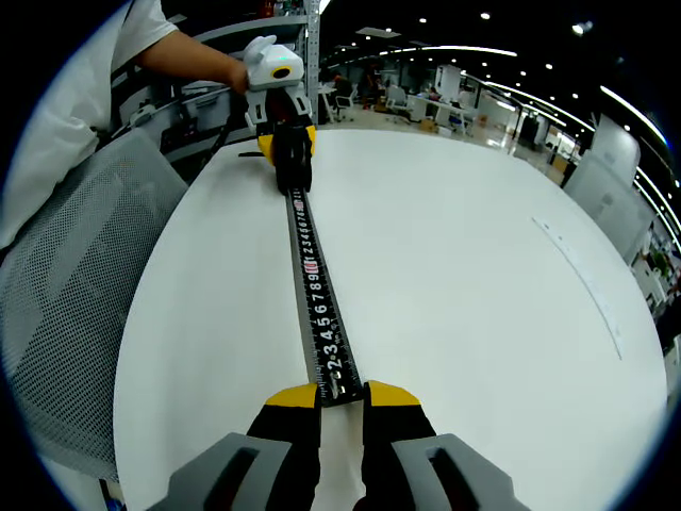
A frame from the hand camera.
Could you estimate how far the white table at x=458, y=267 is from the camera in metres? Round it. About 0.19 m.
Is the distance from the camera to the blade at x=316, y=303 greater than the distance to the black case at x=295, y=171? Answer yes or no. No.
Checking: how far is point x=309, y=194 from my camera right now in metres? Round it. About 0.28 m.
